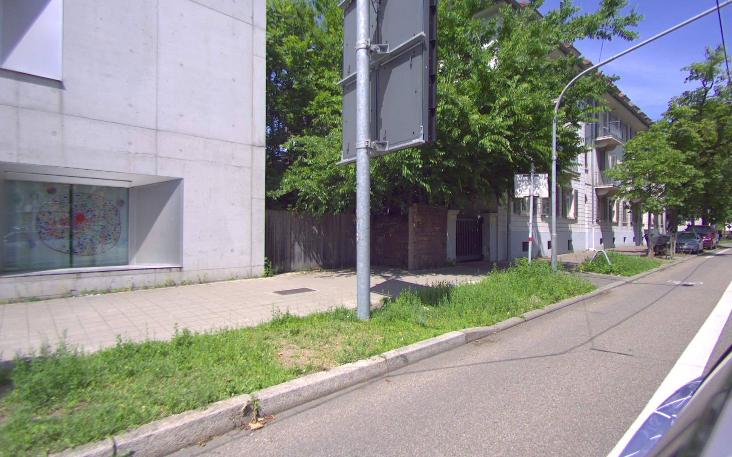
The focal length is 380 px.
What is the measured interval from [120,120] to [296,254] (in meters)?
5.91

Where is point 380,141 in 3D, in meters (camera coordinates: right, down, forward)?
(0.24, -1.37, 6.20)

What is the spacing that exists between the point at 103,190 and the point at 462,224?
14.0 meters

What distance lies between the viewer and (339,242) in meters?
13.3

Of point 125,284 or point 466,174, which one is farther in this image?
point 466,174

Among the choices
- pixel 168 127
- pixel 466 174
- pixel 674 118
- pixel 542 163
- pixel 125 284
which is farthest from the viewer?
pixel 674 118

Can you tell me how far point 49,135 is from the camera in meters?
7.49

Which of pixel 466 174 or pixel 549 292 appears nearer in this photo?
pixel 549 292

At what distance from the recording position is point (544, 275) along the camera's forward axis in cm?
926

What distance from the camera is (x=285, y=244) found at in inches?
468

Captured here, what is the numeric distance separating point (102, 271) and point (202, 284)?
2108 millimetres

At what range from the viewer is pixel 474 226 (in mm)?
17391

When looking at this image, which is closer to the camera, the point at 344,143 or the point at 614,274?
the point at 344,143

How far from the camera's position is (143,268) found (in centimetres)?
867

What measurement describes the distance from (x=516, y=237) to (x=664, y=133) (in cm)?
930

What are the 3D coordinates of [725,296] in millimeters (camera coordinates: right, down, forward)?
(8458, 1537, 9033)

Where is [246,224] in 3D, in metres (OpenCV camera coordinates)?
(-3.28, -0.10, 10.38)

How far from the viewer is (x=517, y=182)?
11342 mm

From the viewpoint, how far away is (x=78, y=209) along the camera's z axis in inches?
326

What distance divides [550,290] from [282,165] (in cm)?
1002

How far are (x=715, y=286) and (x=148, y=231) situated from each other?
48.9 ft

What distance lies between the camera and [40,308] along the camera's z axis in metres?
6.68

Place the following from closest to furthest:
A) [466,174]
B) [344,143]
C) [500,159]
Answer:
1. [344,143]
2. [466,174]
3. [500,159]
